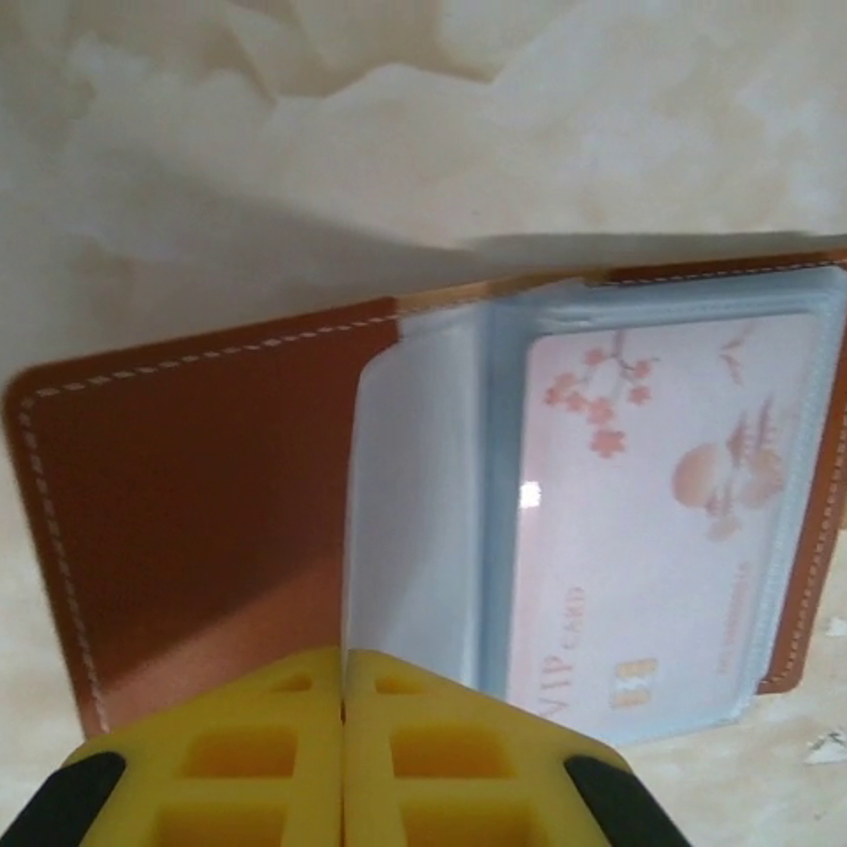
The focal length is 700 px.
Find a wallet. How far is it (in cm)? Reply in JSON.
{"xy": [556, 489], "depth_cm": 12.3}
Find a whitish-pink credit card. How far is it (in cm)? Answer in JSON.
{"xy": [659, 427], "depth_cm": 12.2}
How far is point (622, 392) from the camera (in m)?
0.119
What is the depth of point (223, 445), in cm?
11.9
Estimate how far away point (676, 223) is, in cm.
12.3
